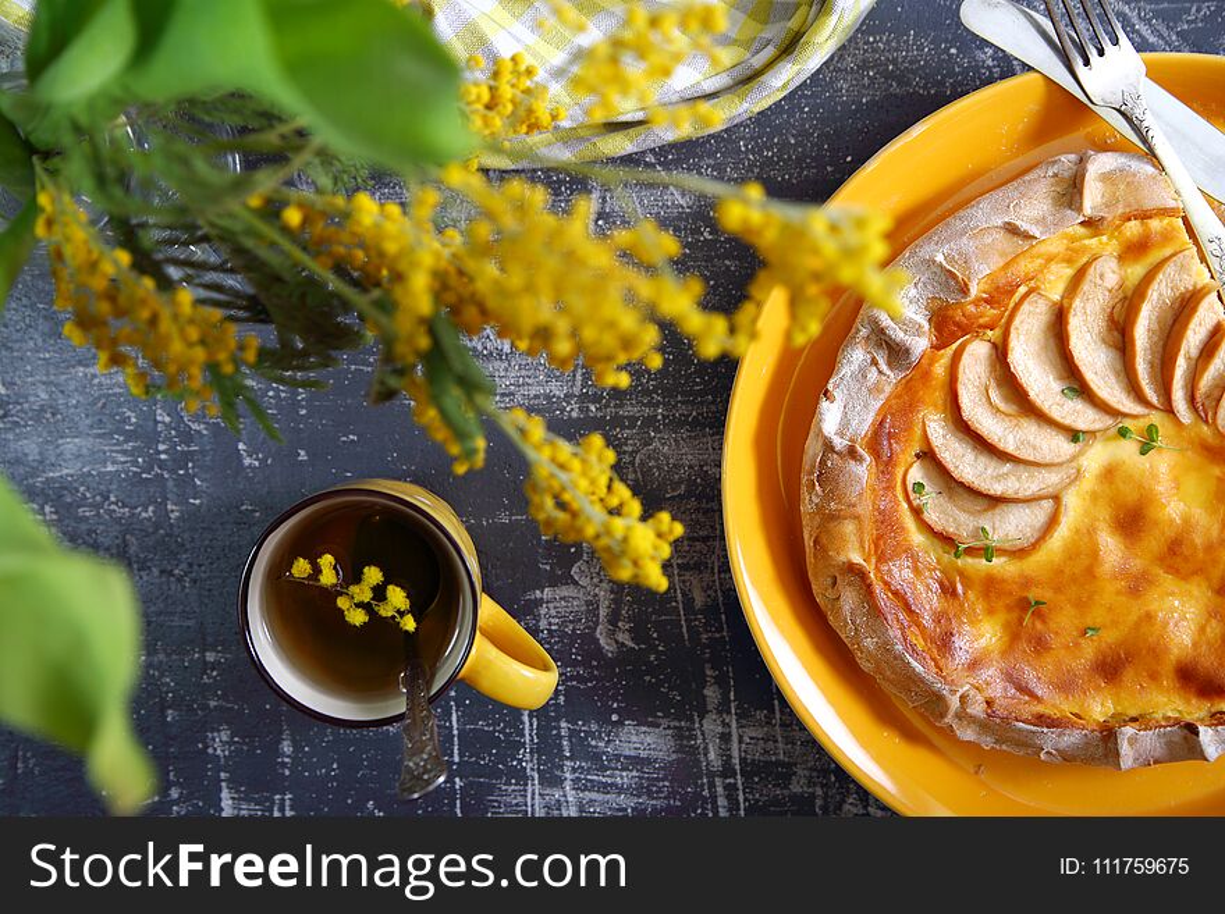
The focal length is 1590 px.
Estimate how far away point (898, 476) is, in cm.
60.4
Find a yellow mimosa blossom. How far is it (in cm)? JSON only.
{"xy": [563, 278], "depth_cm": 38.0}
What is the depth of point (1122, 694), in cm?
60.6
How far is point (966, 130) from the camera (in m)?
0.613
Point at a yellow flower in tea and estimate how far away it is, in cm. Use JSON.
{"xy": [358, 591], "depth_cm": 56.3}
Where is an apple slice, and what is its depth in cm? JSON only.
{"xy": [1157, 322], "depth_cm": 59.4}
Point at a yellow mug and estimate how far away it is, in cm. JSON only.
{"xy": [464, 636], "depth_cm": 54.9}
